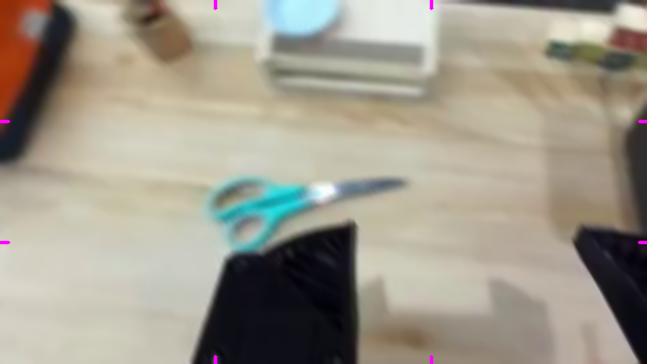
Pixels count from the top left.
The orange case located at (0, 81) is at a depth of 55 cm.
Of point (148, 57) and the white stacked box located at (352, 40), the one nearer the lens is the white stacked box located at (352, 40).
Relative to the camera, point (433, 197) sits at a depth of 50 cm.
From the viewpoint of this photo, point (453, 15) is 57 cm away.
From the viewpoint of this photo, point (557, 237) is 47 cm away.
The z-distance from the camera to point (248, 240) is 50 cm.
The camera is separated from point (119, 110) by 58 cm.
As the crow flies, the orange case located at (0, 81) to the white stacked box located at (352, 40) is 38 cm.
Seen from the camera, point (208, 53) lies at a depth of 59 cm.
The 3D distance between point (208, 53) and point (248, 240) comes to 24 cm.
